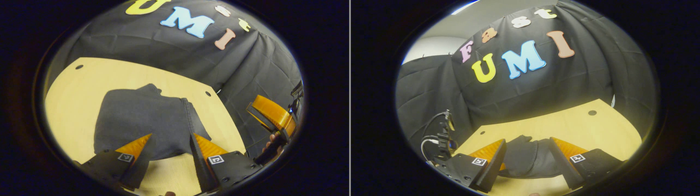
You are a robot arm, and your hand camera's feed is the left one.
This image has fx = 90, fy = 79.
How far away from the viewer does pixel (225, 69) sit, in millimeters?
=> Close to 627 millimeters.
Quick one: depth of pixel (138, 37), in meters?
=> Depth: 0.406 meters.
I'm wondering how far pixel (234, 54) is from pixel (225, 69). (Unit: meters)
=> approx 0.188 meters
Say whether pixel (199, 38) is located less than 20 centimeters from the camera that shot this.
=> no
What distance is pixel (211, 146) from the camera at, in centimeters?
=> Maybe 8.8 centimeters.
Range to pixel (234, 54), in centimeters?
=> I'd estimate 51.6 centimeters.
